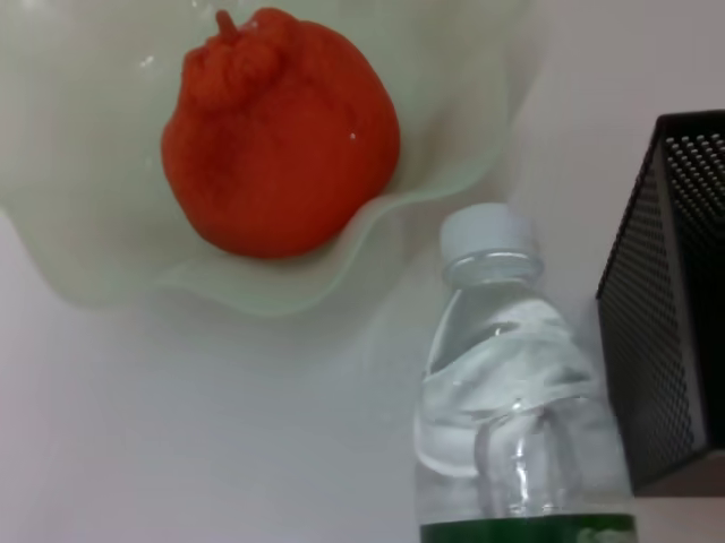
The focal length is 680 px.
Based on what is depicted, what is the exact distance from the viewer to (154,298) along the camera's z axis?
28.0cm

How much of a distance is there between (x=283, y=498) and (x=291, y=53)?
0.15 meters

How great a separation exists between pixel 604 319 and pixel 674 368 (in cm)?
9.0

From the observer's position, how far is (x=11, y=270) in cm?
29.7

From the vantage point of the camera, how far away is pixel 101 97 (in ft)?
0.97

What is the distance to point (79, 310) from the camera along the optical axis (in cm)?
28.4

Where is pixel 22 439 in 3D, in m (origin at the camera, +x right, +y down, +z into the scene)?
(-0.133, 0.064, 0.266)

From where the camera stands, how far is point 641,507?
21.8cm

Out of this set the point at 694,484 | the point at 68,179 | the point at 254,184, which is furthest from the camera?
the point at 68,179

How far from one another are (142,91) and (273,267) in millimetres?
119

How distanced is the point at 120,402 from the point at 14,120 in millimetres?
115

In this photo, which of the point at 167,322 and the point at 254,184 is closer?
the point at 254,184

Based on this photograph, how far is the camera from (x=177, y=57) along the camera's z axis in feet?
1.03

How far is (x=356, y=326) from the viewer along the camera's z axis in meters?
0.26

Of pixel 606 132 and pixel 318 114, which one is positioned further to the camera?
pixel 606 132

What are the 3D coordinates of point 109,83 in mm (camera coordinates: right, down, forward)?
(-112, -82, 298)

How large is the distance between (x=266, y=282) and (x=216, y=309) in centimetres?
5.1

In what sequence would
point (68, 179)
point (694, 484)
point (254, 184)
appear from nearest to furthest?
point (694, 484) < point (254, 184) < point (68, 179)

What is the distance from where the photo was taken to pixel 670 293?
0.15 m

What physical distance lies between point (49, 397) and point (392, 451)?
13.7 centimetres

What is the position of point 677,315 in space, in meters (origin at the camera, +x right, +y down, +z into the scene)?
(0.063, 0.009, 0.141)

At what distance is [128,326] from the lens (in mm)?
277
